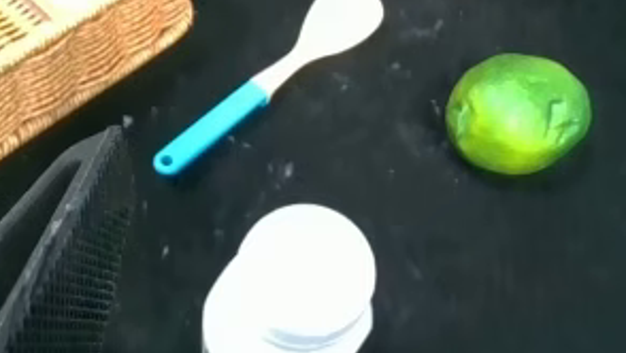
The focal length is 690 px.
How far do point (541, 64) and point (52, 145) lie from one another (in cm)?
26.3

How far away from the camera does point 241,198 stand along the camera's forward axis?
0.363 m

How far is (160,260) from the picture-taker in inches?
13.43

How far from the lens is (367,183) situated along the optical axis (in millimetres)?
379

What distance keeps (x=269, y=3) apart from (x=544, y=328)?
0.250 m

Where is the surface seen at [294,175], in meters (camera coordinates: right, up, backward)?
(-0.009, 0.001, -0.375)

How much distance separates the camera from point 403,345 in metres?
0.339

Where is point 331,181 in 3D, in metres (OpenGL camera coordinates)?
(0.010, -0.003, -0.376)

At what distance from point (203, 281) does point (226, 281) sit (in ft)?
0.393

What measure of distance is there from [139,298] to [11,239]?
0.811 ft

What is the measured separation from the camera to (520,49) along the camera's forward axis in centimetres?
44.3

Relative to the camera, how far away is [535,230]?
1.251 feet

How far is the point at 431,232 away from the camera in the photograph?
1.217 feet

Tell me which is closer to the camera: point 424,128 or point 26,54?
point 26,54

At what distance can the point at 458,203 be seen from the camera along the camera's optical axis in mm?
383

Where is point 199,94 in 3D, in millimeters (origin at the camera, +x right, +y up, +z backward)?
(-64, 46, -390)

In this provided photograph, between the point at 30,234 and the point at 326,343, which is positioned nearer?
the point at 30,234

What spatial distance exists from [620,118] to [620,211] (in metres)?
0.068

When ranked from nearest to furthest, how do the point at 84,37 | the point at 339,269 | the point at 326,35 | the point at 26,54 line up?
the point at 339,269, the point at 26,54, the point at 84,37, the point at 326,35

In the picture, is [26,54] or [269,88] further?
[269,88]

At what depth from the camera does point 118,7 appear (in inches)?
13.53

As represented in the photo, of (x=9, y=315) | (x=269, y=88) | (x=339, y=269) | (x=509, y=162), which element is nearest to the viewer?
(x=9, y=315)

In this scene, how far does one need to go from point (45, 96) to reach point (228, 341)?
192 mm
